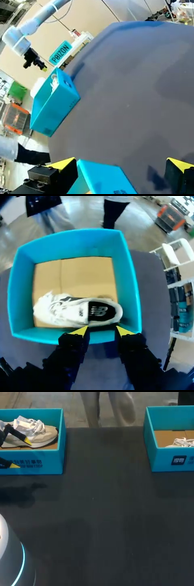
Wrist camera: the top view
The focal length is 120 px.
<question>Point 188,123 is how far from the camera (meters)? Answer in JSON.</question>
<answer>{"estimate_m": 0.236}</answer>
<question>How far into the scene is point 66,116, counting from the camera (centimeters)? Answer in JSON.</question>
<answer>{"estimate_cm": 65.3}</answer>
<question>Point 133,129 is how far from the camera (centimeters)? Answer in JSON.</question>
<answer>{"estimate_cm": 33.9}</answer>
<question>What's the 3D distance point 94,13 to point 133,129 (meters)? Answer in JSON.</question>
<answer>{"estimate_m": 2.333}</answer>
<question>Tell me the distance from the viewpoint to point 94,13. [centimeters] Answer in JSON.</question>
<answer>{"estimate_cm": 195.0}</answer>
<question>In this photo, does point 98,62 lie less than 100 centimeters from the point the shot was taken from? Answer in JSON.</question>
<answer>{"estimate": true}</answer>
